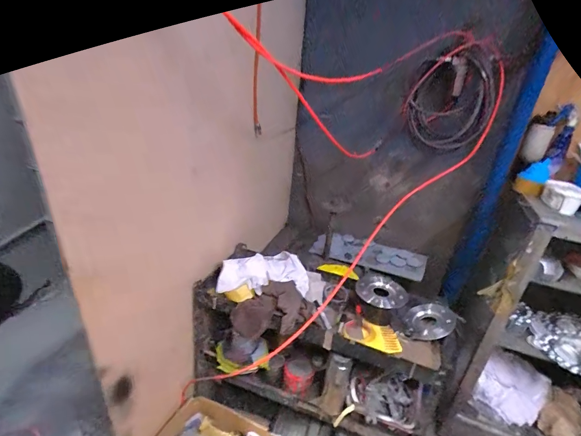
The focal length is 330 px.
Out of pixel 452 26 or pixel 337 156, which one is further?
pixel 337 156

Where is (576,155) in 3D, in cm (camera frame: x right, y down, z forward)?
(107.6, -23.6, 123.0)

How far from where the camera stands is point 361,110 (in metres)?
1.292

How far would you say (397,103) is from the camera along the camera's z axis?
1291 mm

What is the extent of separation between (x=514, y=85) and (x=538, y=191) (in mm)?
404

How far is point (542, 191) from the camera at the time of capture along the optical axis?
1.107 meters

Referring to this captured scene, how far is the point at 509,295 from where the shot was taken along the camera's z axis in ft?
3.588

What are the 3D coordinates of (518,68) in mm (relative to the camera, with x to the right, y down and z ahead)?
(814, -531, 1163)

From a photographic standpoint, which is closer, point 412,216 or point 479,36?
point 479,36

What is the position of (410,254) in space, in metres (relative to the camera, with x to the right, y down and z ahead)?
(0.560, 0.173, 1.529)

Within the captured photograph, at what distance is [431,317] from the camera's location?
1062 mm

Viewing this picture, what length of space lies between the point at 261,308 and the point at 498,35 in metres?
1.191

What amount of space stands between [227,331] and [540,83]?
141.2cm

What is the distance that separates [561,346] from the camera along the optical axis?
1.191 meters

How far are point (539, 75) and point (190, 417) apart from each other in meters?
1.769

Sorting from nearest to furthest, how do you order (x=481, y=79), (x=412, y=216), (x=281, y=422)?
(x=481, y=79)
(x=281, y=422)
(x=412, y=216)

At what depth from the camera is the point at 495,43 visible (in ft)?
3.650

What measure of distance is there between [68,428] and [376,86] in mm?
1766

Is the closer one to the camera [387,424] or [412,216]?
[387,424]

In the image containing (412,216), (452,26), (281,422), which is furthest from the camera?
(412,216)

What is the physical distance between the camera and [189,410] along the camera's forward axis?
3.944 ft

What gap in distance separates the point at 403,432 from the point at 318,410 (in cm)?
26.7

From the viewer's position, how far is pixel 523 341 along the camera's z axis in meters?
1.182
